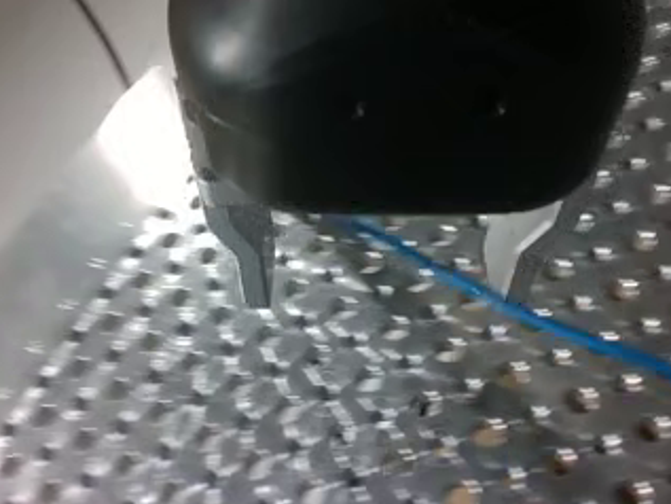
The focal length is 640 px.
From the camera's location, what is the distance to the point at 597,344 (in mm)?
196

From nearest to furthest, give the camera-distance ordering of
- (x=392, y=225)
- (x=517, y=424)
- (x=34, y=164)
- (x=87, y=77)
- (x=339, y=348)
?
(x=517, y=424), (x=339, y=348), (x=392, y=225), (x=34, y=164), (x=87, y=77)

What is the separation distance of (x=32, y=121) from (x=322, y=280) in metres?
0.199

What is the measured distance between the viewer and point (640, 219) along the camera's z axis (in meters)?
0.216

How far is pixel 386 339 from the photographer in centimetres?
21.3

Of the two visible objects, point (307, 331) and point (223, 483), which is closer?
point (223, 483)

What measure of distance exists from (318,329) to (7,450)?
11.7 cm

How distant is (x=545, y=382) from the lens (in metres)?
0.194

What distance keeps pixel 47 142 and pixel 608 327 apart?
27.2 cm

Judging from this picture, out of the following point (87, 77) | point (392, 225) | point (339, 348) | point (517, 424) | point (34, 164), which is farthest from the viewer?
point (87, 77)

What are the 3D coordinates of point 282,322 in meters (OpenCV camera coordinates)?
(-0.019, 0.025, 0.226)

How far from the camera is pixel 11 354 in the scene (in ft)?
0.806

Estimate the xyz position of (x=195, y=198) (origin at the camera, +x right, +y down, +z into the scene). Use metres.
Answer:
(-0.058, -0.022, 0.267)

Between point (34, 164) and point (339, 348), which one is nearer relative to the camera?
point (339, 348)

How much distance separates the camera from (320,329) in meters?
0.221

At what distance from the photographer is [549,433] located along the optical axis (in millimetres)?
186

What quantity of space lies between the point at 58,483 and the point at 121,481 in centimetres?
2.3

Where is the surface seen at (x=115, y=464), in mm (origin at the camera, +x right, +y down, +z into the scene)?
(-73, 71, 211)

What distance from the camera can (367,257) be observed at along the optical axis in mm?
232

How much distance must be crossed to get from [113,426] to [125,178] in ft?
0.369

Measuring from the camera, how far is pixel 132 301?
245 mm

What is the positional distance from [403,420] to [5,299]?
0.560ft

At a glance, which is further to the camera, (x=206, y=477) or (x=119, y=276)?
(x=119, y=276)
